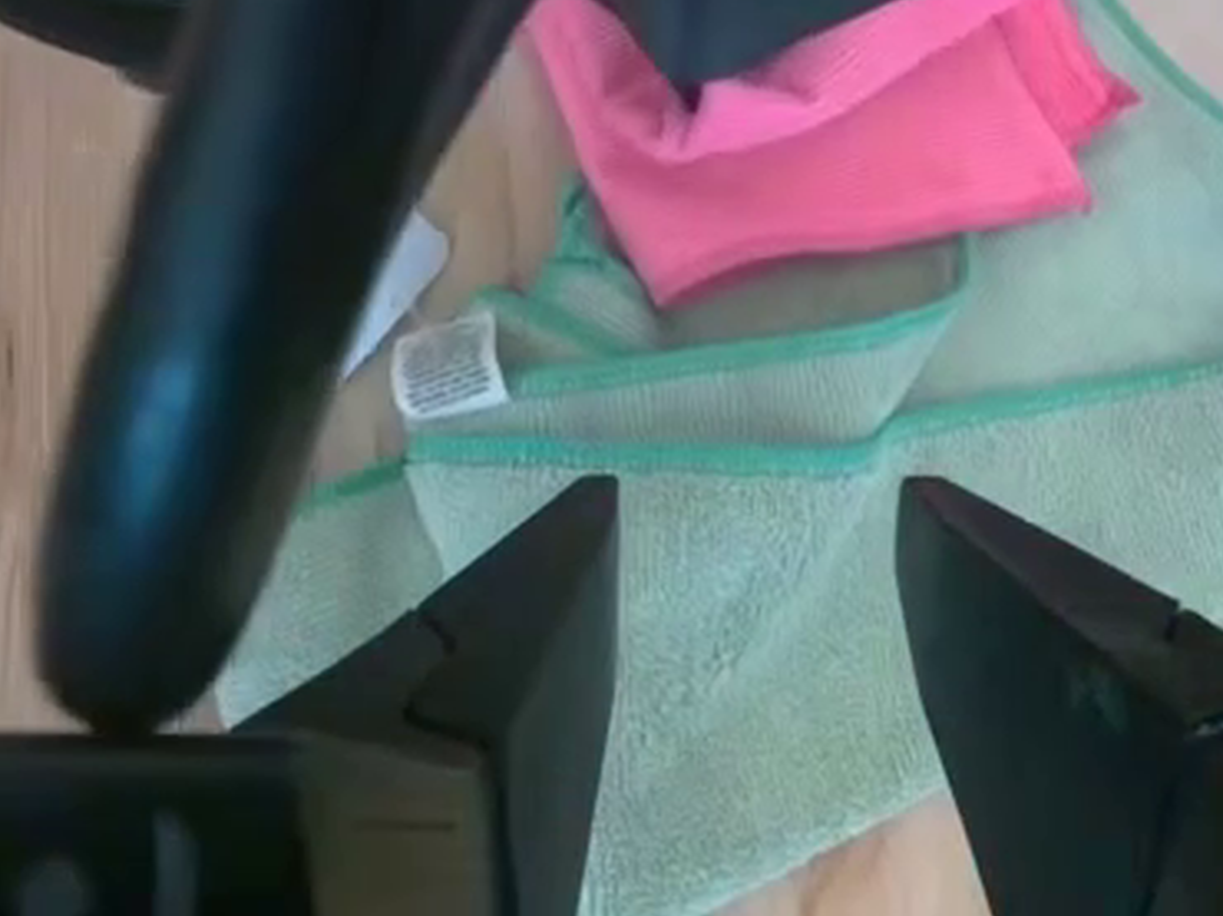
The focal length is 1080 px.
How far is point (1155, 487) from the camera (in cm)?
28.5
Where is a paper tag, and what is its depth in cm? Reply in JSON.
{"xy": [444, 362], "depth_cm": 24.0}
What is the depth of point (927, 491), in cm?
10.1
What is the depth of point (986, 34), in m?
0.295
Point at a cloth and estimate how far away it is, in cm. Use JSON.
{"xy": [887, 143], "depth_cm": 27.7}
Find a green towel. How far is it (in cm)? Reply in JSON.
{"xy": [1128, 362], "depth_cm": 29.2}
